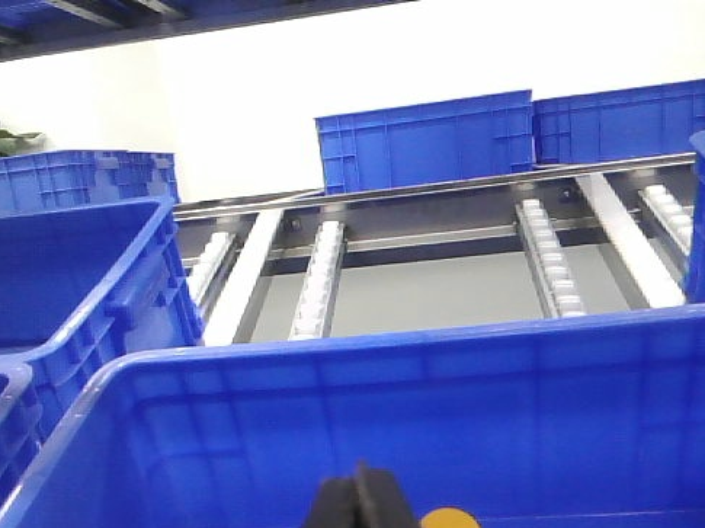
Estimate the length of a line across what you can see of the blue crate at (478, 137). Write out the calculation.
True size ~ 39.2 cm
Edges: (322, 157), (531, 130)
Apparent size = sqrt((531 - 322)**2 + (157 - 130)**2) = 211 px
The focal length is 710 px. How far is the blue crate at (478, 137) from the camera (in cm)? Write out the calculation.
Distance = focal length * true size / apparent size = 710 * 39.2 / 211 = 131.9 cm
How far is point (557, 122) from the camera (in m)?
1.568
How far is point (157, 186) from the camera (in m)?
1.670
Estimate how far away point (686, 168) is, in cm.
98.0
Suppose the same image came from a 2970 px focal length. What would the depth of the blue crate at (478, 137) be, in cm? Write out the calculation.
Distance = focal length * true size / apparent size = 2970 * 39.2 / 211 = 551.8 cm
